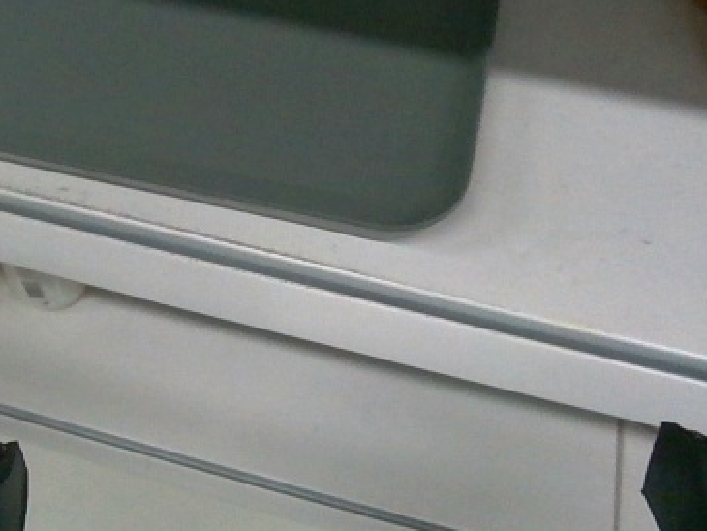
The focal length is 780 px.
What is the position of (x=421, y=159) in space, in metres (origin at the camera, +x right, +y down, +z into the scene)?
(0.028, -0.045, 0.337)

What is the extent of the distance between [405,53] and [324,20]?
4.5 cm

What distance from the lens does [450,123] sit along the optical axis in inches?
13.83

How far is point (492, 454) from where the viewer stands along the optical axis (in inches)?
22.17

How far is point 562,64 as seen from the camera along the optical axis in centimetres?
38.3

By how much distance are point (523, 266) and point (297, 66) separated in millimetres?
142

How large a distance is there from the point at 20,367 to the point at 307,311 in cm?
36.6

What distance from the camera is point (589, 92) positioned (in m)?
0.374

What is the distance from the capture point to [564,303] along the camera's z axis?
12.04 inches

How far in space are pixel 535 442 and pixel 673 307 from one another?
0.934 ft

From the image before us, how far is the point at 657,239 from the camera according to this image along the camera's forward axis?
1.078 ft

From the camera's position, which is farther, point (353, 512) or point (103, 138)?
point (353, 512)

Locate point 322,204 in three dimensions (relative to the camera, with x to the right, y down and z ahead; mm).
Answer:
(-13, -25, 317)

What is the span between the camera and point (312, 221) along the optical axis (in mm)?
315

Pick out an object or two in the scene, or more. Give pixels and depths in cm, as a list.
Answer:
- tray (136, 22): 37.6 cm

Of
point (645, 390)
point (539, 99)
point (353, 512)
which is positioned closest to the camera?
point (645, 390)

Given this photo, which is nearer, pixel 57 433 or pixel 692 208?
pixel 692 208

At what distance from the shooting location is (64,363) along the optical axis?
581mm
